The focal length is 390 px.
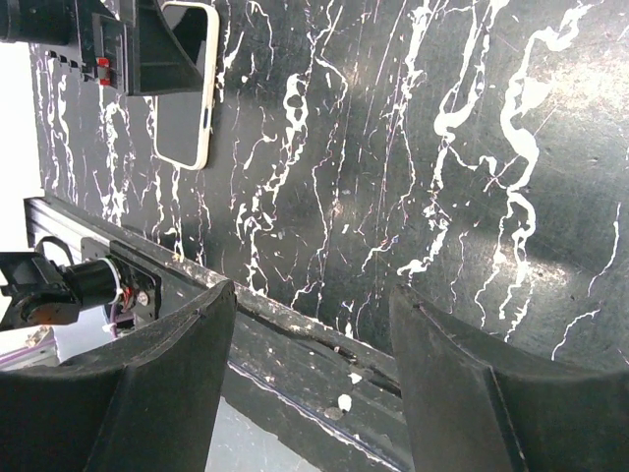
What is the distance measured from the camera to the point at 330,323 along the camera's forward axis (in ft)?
1.09

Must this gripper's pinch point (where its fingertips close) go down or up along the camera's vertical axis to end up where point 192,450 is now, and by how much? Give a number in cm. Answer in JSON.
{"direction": "down", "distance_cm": 3.4}

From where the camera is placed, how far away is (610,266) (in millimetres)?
209

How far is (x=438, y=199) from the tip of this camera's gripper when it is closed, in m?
0.15

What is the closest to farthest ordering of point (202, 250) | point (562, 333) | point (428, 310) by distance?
point (428, 310), point (562, 333), point (202, 250)

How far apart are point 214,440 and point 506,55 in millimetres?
493

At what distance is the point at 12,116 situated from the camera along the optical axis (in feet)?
2.06

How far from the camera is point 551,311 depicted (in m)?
0.23

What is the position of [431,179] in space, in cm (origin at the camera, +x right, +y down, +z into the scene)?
(7.9, -4.1, 25.9)

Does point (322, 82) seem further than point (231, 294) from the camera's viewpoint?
Yes

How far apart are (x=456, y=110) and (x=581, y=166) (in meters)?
0.08

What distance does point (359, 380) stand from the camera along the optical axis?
330mm

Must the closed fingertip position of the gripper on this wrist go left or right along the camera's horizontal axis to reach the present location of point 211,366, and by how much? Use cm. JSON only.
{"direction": "left", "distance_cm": 2.9}

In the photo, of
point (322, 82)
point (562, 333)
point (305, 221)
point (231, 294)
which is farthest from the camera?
point (305, 221)

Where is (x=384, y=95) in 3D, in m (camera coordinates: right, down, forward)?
(0.049, -0.101, 0.268)

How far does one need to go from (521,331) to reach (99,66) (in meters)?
0.35

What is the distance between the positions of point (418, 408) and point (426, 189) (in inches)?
7.18

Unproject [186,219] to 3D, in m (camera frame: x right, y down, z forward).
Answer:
(-0.143, -0.022, 0.427)

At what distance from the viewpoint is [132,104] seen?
17.78 inches

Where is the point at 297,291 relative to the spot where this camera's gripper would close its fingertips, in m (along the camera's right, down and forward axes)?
(-0.015, 0.027, 0.199)

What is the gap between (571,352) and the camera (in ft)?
0.75

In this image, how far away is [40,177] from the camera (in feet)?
2.12

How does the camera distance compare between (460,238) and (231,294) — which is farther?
(460,238)

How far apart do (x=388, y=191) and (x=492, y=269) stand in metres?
0.09

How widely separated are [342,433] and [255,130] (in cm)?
28.4

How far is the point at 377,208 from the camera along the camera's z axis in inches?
11.28

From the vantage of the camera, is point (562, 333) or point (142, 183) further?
point (142, 183)
